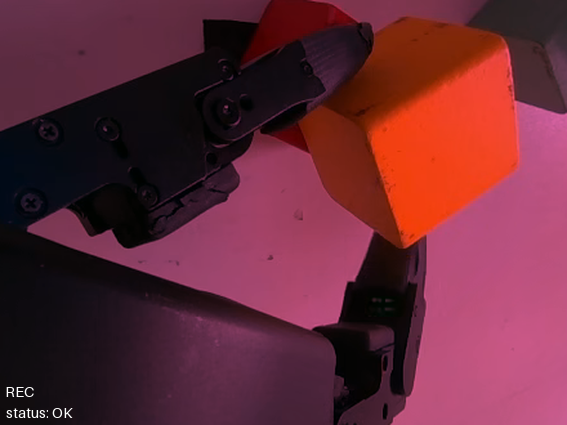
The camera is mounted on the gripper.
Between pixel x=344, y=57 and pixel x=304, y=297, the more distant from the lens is pixel x=304, y=297.
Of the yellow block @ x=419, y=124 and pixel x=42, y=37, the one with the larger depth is pixel x=42, y=37.
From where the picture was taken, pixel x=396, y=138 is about 125 mm away.
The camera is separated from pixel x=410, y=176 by 133 mm.
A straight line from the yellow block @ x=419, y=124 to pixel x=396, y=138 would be 8 mm long.
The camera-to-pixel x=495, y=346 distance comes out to 356 mm.
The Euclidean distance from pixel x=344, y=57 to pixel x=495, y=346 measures 305 mm.
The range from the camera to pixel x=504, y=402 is 391 mm.
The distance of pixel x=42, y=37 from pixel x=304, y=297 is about 168 mm.
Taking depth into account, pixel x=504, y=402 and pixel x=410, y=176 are 333 mm apart.
